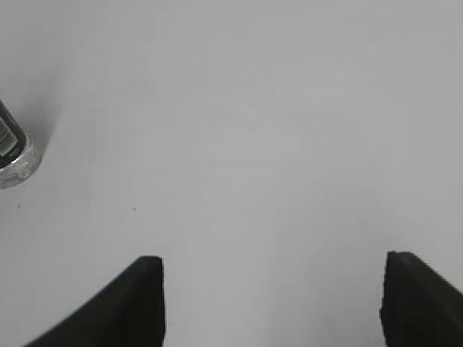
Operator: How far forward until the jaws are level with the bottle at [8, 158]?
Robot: That'd be 287mm.
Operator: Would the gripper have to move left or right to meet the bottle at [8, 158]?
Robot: Hmm, left.
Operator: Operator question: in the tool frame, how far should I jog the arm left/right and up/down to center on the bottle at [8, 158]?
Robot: You'd move 226mm left and 69mm down.
